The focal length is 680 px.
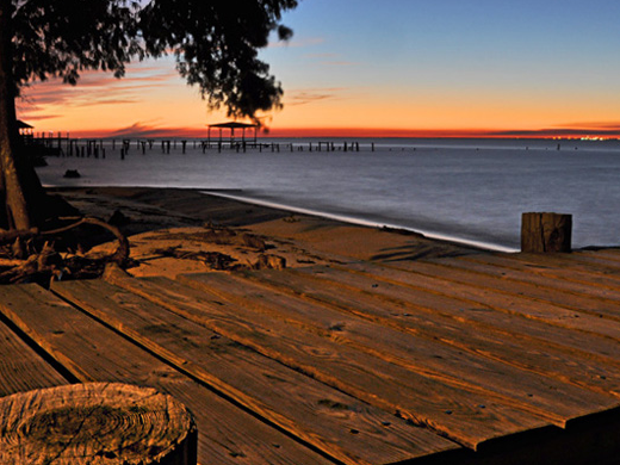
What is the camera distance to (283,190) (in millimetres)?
38669

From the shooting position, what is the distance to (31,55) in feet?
54.0

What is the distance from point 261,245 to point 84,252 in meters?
2.93

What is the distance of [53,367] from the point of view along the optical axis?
288 centimetres

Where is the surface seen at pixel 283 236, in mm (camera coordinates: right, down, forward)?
(-591, 89, 15278)

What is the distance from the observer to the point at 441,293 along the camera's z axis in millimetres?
4298

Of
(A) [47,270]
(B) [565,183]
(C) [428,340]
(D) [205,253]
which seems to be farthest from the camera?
(B) [565,183]

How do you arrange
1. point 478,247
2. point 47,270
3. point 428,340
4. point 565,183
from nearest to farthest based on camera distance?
point 428,340
point 47,270
point 478,247
point 565,183

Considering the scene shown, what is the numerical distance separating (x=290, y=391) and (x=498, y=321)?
1.52 m

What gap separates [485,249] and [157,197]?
46.1ft

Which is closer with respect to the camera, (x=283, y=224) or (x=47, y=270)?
(x=47, y=270)

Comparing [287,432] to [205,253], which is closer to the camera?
[287,432]

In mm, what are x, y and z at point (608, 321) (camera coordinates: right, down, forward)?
(1595, 475, 3599)

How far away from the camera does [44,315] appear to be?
3.70 metres

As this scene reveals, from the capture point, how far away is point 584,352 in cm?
301

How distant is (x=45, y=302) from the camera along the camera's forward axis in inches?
159

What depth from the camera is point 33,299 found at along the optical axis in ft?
13.4

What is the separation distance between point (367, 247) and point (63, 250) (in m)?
5.85

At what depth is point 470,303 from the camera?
4.02 metres

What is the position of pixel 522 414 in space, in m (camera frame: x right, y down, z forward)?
(0.72, 0.62, 2.31)

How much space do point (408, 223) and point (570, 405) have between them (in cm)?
2139

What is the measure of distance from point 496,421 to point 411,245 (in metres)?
12.4
